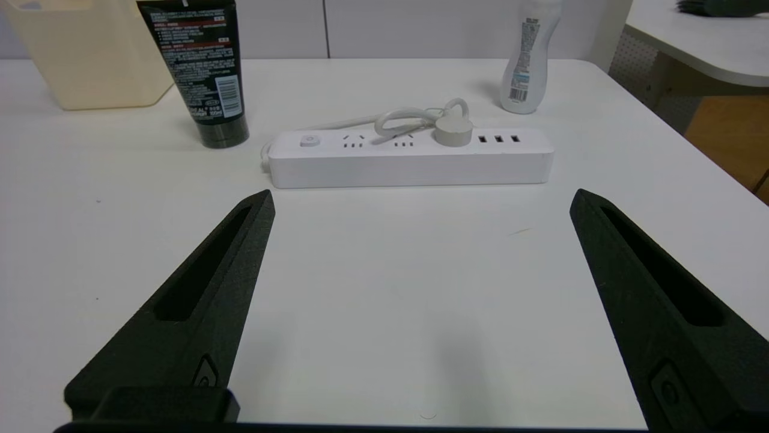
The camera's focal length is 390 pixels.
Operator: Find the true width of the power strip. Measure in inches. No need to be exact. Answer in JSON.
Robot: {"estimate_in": 3}
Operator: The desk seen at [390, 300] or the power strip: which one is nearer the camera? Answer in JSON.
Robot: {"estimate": "desk"}
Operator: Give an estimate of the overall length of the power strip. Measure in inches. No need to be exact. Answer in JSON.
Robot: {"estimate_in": 9}
